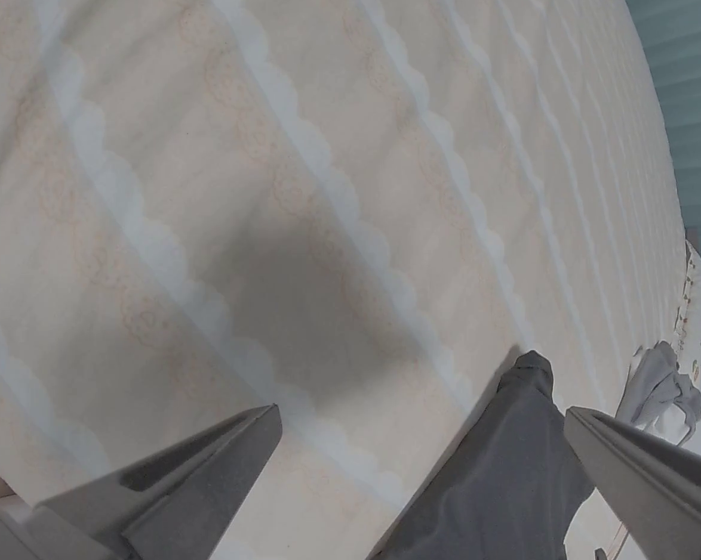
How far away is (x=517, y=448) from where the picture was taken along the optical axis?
0.584 ft

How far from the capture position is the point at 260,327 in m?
0.129

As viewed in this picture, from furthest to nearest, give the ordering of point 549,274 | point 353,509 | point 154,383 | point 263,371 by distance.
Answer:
point 549,274 > point 353,509 > point 263,371 > point 154,383

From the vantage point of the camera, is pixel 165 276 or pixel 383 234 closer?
pixel 165 276

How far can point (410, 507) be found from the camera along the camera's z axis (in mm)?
169

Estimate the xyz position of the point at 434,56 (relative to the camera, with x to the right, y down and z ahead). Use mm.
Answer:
(47, -139, 160)

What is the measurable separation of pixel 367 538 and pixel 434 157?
0.760 feet

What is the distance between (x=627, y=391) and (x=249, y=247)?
602mm

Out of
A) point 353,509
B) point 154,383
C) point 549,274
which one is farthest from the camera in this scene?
point 549,274

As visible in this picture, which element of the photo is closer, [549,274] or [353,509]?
[353,509]

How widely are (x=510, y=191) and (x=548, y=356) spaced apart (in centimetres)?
15.4

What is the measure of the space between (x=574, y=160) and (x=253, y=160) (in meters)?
0.299

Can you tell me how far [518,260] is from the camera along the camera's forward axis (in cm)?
20.6

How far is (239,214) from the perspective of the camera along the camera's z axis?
12.3 centimetres

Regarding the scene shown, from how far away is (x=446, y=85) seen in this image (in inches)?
6.49

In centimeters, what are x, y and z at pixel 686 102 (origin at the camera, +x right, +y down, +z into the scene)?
(131.1, -72.6, 65.7)

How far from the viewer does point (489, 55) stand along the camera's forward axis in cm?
18.2

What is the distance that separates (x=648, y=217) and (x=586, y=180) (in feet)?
1.199

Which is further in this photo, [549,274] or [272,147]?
[549,274]

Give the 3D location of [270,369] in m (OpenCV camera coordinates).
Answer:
(-0.035, 0.038, 0.132)

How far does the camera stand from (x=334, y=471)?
0.482 feet

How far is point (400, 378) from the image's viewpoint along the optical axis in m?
0.165

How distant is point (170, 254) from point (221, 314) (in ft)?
0.097
